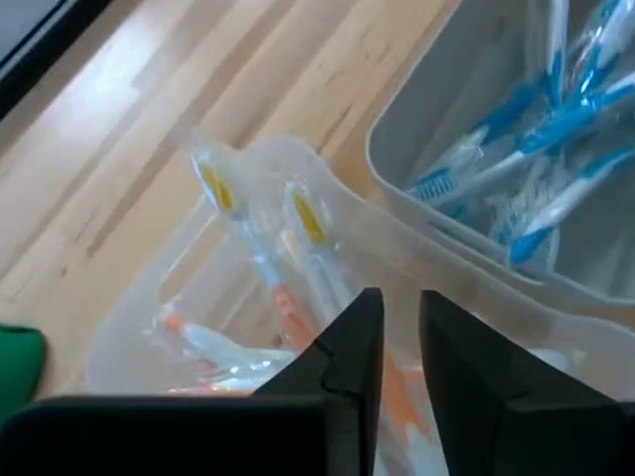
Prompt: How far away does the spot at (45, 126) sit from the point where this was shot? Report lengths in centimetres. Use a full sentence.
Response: The spot at (45, 126) has a depth from the camera of 33.9 cm.

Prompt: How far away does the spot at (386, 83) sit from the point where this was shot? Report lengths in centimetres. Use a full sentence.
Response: The spot at (386, 83) has a depth from the camera of 29.7 cm.

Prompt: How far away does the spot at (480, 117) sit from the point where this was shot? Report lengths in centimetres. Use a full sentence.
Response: The spot at (480, 117) has a depth from the camera of 25.3 cm.

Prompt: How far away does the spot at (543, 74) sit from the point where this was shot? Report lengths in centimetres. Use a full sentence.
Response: The spot at (543, 74) has a depth from the camera of 22.7 cm.

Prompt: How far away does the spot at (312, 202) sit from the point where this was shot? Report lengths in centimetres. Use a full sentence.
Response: The spot at (312, 202) has a depth from the camera of 18.5 cm.

